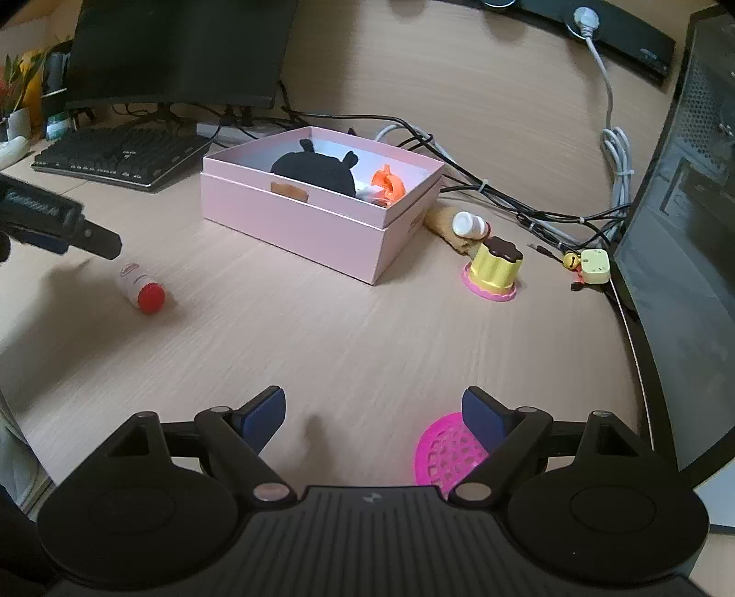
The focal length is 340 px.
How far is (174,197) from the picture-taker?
346mm

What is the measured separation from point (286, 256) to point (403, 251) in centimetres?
11.2

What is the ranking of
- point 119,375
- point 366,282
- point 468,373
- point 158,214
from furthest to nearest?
1. point 158,214
2. point 366,282
3. point 468,373
4. point 119,375

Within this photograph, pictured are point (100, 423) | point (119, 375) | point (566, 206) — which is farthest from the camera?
point (566, 206)

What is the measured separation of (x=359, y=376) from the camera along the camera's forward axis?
0.211 m

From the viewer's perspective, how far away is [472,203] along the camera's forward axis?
0.480 m

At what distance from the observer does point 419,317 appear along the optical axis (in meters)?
0.264

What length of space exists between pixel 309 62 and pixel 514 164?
0.374m

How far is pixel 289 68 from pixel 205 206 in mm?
359

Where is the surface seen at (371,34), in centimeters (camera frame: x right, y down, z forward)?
(-0.2, -41.9, 40.4)

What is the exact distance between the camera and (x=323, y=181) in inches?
11.79

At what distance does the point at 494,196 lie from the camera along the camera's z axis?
1.505 feet

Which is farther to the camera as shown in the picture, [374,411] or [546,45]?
[546,45]

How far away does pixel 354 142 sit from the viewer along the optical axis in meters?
0.406

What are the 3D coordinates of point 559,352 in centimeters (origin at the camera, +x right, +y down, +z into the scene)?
(16.0, 3.9, 26.2)

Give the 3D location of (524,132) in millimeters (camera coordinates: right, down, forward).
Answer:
(217, -250, 410)

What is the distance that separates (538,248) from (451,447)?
0.320 m

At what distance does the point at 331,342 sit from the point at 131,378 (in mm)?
136

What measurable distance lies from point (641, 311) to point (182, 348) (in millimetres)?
393

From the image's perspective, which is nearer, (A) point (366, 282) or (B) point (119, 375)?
(B) point (119, 375)

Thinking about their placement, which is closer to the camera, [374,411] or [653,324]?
[374,411]

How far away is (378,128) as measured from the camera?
0.486 metres

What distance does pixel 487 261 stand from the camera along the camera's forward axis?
0.957ft
